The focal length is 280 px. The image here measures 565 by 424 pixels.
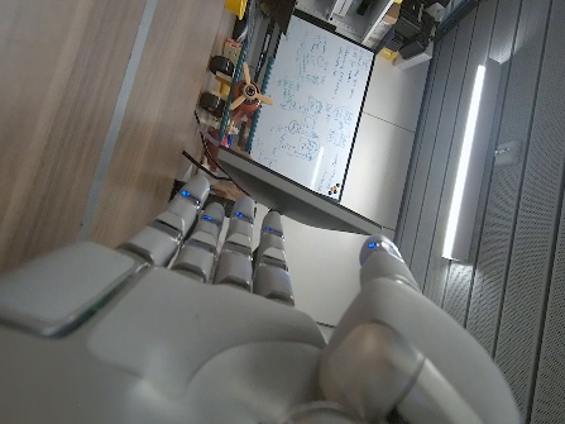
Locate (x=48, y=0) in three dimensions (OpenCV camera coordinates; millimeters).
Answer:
(-121, -101, 149)

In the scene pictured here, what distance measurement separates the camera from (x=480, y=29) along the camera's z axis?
2088 millimetres

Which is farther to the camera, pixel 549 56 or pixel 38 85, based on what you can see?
pixel 549 56

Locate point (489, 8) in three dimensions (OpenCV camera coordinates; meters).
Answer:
(1.542, -1.395, 2.066)

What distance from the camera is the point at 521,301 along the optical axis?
52.67 inches

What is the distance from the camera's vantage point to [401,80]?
2494mm

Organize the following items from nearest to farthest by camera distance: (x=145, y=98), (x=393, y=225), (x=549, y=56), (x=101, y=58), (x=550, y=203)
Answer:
(x=101, y=58) → (x=145, y=98) → (x=550, y=203) → (x=549, y=56) → (x=393, y=225)

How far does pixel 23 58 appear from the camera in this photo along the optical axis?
0.471 ft

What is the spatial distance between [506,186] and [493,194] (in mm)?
78

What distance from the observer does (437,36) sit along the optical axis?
8.366ft

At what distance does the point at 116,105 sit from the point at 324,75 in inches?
83.39

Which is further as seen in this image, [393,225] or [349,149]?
[393,225]

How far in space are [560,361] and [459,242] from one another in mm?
690

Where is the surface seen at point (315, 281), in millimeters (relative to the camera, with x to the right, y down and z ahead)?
(278, 540, 2331)

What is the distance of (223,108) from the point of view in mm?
747

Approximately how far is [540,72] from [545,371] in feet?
4.739

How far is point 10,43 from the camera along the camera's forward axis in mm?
135

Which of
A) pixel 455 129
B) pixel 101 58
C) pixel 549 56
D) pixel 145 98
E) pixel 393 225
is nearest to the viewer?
pixel 101 58

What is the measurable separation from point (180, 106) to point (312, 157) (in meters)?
1.744

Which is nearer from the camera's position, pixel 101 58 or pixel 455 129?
pixel 101 58

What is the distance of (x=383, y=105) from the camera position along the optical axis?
8.060 feet

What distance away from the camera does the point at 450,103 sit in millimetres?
2196

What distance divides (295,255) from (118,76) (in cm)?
213.2
